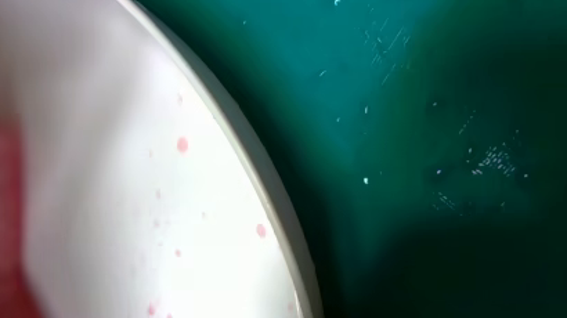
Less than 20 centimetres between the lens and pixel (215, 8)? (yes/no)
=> Yes
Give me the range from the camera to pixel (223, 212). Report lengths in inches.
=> 3.9 inches
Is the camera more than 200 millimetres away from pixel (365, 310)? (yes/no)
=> No
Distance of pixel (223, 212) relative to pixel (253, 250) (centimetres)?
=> 1.1 centimetres
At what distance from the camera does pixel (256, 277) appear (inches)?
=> 3.8 inches
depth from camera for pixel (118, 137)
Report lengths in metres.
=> 0.115 metres
